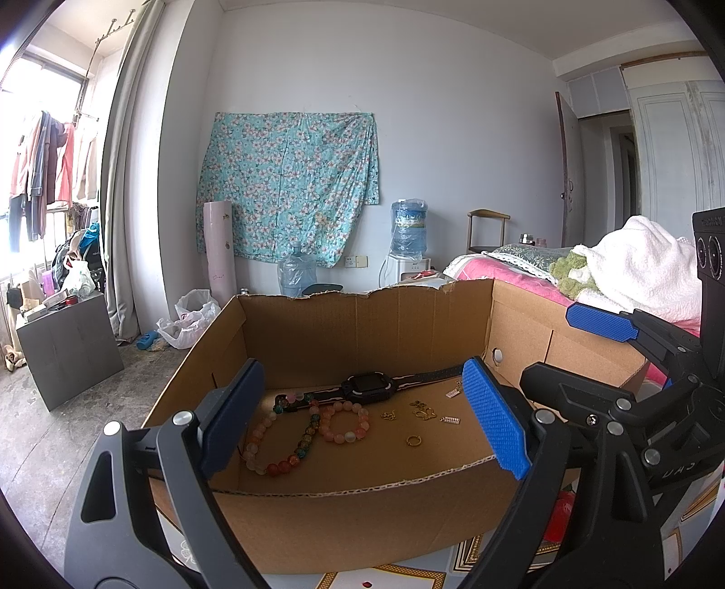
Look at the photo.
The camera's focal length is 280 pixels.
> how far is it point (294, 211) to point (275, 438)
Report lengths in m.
2.22 meters
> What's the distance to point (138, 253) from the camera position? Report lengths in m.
1.36 meters
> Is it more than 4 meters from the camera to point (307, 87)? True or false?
False
